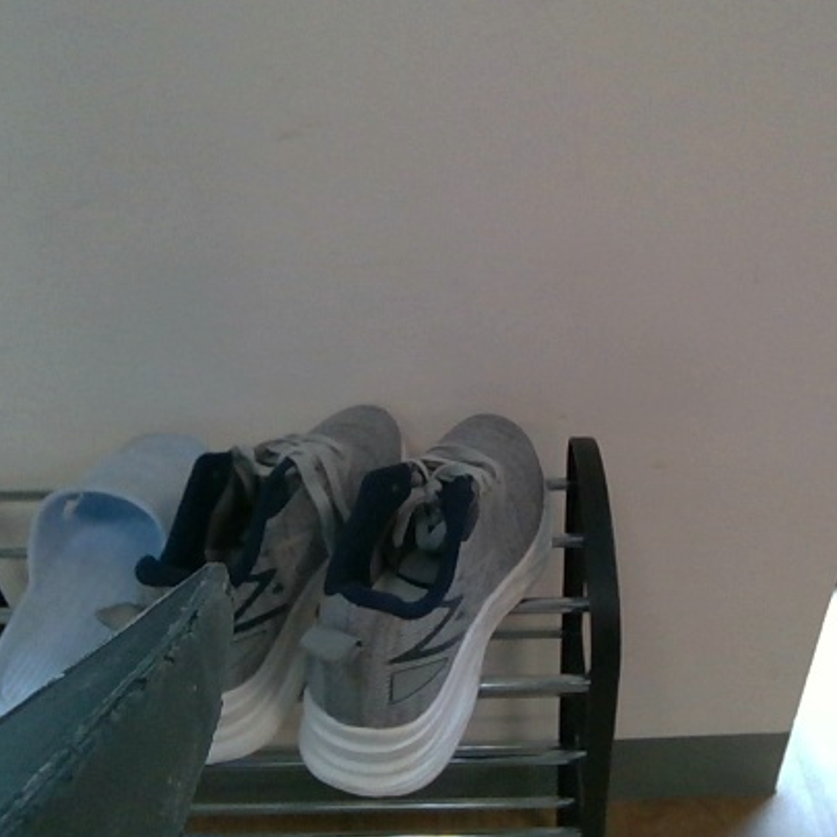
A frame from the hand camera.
Along the gripper's axis, how far is the sneaker at 447,536 ahead of the jaws? [centimetres] Digits only.
=> 27.4
Left of the end effector or right of it, where's the sneaker at 447,536?
=> left
